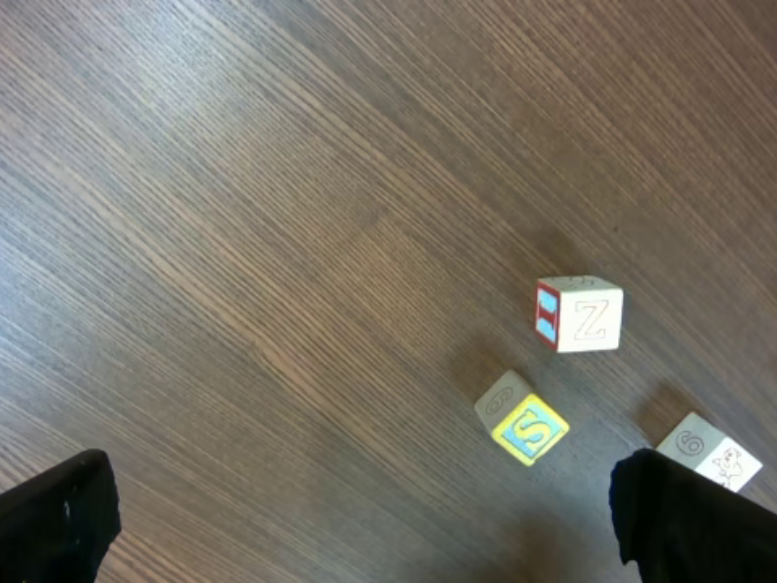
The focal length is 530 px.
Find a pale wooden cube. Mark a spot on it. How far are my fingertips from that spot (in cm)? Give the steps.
Where the fingertips would meet: pixel (367, 478), depth ≈ 9.5 cm
Pale wooden cube: pixel (578, 313), depth ≈ 24.2 cm
Forward = object depth − fingertip depth = 24.2 − 9.5 = 14.7 cm
Right of the fingertips ≈ 9.6 cm
Down from the fingertips ≈ -2.4 cm
Distance = √(forward² + right² + down²) = √(14.7² + 9.6² + (-2.4)²) = 17.7 cm
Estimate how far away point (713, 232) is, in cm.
27.1
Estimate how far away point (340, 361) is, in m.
0.271
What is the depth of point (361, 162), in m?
0.249
